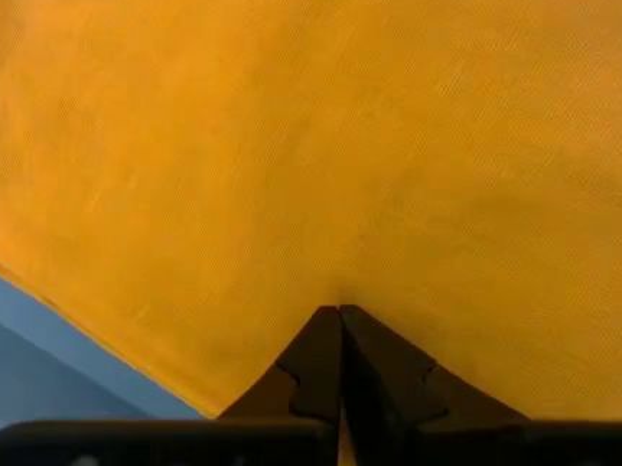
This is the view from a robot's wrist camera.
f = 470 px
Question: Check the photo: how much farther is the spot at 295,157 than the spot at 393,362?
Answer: Looks like 0.031m.

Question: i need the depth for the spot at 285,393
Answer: Estimated at 0.064m.

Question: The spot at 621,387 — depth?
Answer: It's about 0.092m away.

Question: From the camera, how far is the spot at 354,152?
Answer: Around 0.103m.

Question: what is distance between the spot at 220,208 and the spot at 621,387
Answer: Straight line: 0.091m.

